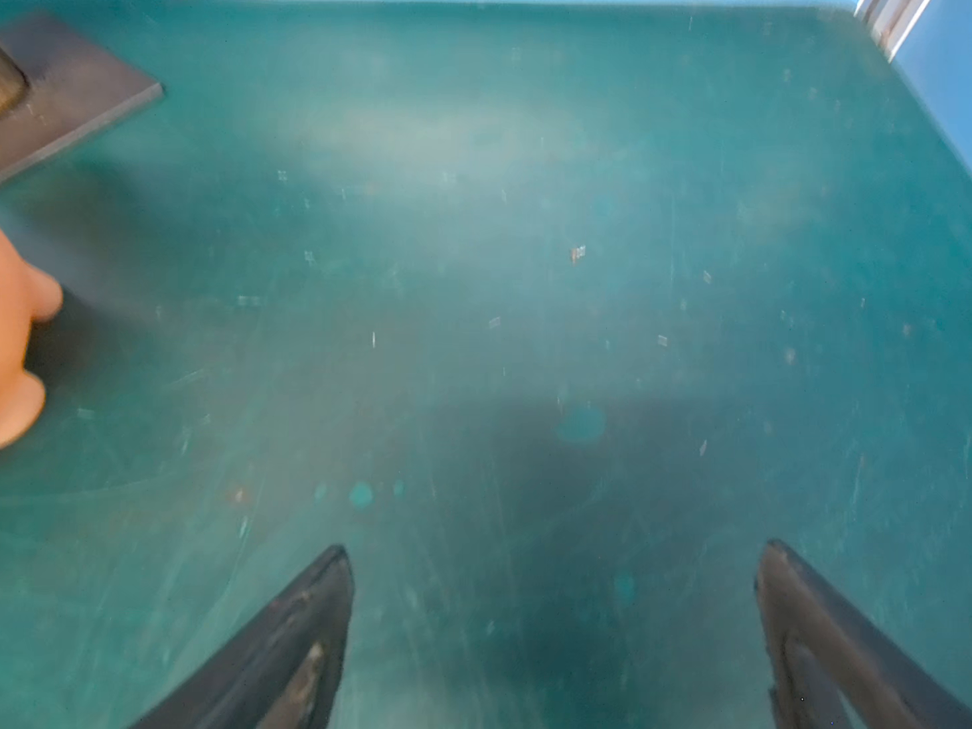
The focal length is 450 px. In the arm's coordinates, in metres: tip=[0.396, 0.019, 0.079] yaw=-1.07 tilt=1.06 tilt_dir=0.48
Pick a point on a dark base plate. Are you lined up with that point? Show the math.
Dark base plate: at (43, 105)
Where the gripper would land if lowered straight down: (537, 606)
Error right in the picture: about -0.297 m
Error up in the picture: about 0.236 m
Picture right, in the arm's axes = (cos(yaw), sin(yaw)) = (cos(-1.07), sin(-1.07)) = (0.480, -0.877)
Picture up, in the arm's axes = (-sin(yaw), cos(yaw)) = (0.877, 0.480)
Move = error right * picture right + error up * picture up = -0.297 * (0.480, -0.877) + 0.236 * (0.877, 0.480) = (0.064, 0.374) m
Goal = tip + move = (0.396, 0.019) + (0.064, 0.374) = (0.460, 0.393) m
Length of the move = sqrt(0.064^2 + 0.374^2) = 0.379 m
Lined up (within 0.02 m)? 0.379 >= 0.02, so no
